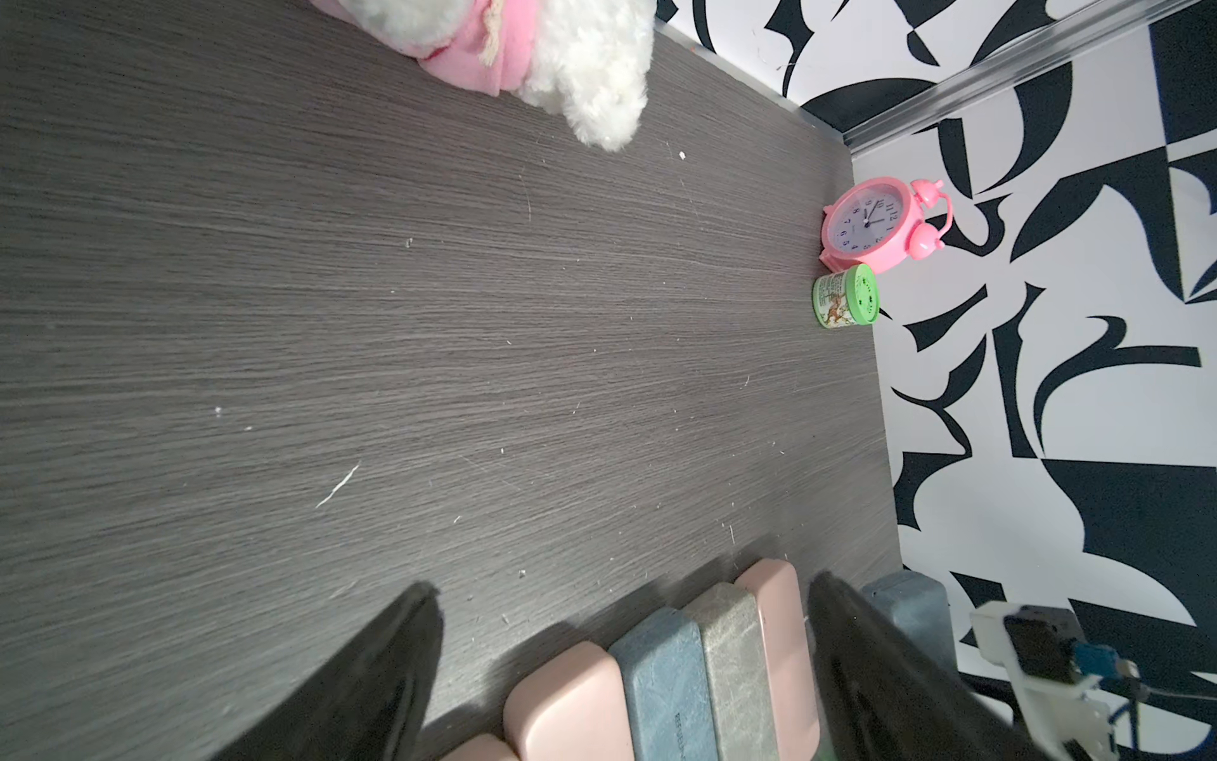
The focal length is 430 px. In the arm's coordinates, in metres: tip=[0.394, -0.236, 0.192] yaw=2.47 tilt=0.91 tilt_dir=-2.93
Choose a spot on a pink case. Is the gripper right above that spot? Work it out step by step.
Pink case: at (564, 711)
Spot straight below the gripper: (414, 518)
Gap right in the picture ~ 0.079 m
Gap up in the picture ~ -0.102 m
Picture right, in the arm's axes = (cos(yaw), sin(yaw)) = (cos(2.47), sin(2.47)) = (-0.783, 0.622)
Picture up, in the arm's axes = (-sin(yaw), cos(yaw)) = (-0.622, -0.783)
Move = gap right * picture right + gap up * picture up = 0.079 * (-0.783, 0.622) + (-0.102) * (-0.622, -0.783) = (0.002, 0.129) m
New position = tip + move = (0.394, -0.236) + (0.002, 0.129) = (0.396, -0.107) m
Length of the move = sqrt(0.002**2 + 0.129**2) = 0.129 m
Lined up (within 0.02 m)? 0.129 >= 0.02, so no
